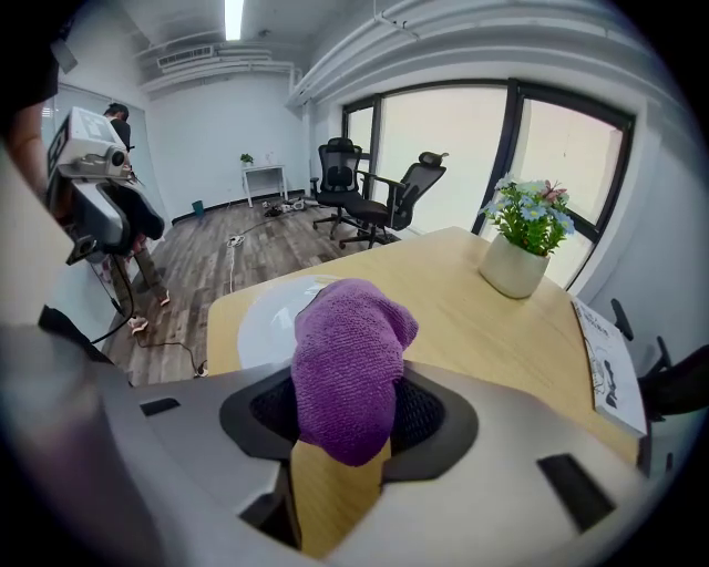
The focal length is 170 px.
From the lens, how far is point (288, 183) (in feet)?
10.89

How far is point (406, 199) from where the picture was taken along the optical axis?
143.4 centimetres

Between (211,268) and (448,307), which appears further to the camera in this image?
(211,268)

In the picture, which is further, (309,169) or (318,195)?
(309,169)

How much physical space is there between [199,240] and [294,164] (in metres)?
2.49

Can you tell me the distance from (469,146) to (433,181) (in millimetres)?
526

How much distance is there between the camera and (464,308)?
0.19 metres

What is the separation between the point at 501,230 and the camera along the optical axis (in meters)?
0.20

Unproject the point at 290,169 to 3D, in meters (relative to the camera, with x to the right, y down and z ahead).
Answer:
(-1.255, -2.338, 3.172)

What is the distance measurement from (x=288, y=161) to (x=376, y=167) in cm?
206.9

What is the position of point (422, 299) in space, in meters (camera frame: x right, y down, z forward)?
(0.096, 0.029, 0.206)

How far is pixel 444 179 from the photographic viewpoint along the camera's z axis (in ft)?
4.68

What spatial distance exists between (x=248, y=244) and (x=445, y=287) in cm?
208.8

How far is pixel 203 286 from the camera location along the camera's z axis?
1.22 m

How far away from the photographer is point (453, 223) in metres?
1.51

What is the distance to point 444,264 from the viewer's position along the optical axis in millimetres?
273

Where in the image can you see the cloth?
(347, 371)

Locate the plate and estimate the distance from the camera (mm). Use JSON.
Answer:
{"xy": [266, 316], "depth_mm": 169}

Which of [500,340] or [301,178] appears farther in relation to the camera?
[301,178]
